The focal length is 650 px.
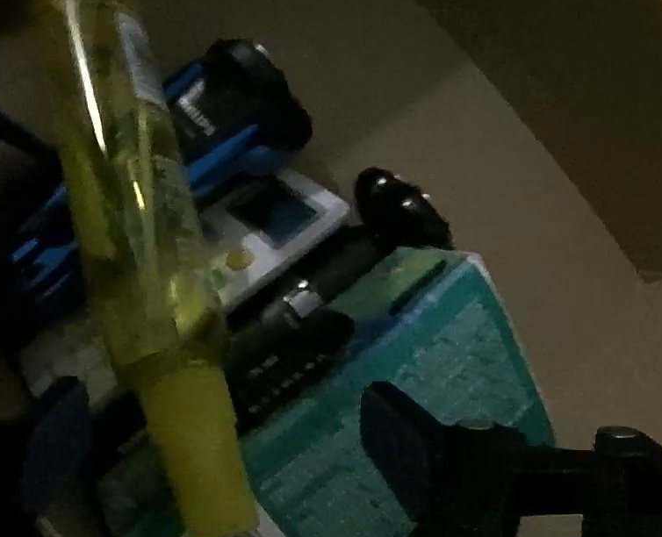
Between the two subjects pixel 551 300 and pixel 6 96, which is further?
pixel 551 300

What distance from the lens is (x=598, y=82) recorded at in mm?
273

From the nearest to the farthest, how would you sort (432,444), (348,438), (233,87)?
1. (432,444)
2. (348,438)
3. (233,87)

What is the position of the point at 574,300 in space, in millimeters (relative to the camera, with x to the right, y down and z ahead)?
(124, 17, 318)

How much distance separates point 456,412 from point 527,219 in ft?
0.444

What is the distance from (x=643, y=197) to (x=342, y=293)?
0.538 ft

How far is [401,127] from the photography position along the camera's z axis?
0.309m

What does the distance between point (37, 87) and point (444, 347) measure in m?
0.181

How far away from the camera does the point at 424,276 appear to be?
22.0cm

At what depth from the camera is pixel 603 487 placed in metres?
0.082

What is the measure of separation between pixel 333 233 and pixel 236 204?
0.128ft

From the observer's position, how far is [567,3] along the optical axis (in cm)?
25.5

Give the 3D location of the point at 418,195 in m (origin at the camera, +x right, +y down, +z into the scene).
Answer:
(0.034, -0.028, 0.256)

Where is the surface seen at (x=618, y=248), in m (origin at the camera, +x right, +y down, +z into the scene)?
(0.156, -0.009, 0.333)

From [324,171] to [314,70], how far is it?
0.167 ft

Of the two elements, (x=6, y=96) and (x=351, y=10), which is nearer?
(x=6, y=96)

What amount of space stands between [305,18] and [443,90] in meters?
0.077

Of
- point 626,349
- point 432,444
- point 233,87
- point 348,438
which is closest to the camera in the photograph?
point 432,444

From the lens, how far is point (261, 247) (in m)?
0.236

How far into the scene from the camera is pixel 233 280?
8.98 inches

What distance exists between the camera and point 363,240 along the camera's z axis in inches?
10.19

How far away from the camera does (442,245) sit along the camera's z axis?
0.825 ft

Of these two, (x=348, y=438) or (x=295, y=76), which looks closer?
(x=348, y=438)
